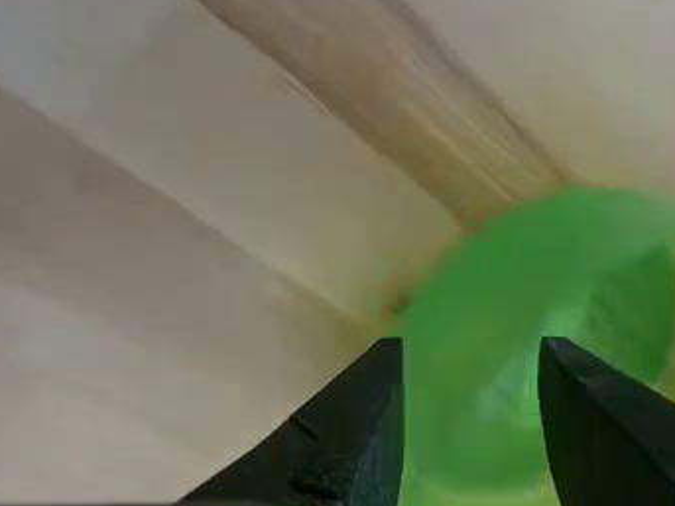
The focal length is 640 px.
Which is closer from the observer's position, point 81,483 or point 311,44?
point 311,44

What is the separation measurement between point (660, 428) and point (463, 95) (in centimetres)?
7.8

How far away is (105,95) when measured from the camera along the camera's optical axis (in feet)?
0.37

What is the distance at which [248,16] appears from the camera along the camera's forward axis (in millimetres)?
113

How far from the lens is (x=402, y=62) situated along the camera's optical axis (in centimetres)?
12.1

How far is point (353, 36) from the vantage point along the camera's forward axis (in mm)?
117

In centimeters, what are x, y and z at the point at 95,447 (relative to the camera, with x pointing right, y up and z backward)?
(-5.0, -4.1, -14.2)

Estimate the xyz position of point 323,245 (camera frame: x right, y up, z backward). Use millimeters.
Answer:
(-2, 2, -133)

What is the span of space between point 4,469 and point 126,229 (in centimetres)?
5.9

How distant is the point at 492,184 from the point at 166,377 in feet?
0.26

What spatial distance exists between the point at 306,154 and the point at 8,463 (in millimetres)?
88

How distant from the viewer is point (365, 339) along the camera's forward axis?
145 mm

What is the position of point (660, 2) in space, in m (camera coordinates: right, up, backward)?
(0.067, 0.053, -0.126)

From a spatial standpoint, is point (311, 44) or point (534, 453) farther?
point (534, 453)

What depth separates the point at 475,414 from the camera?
0.440 ft

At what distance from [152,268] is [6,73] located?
40mm

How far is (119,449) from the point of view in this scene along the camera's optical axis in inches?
5.65

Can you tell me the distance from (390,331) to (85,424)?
0.218ft

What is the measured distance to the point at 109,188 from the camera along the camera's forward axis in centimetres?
12.1

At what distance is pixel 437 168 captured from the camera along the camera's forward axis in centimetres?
13.1
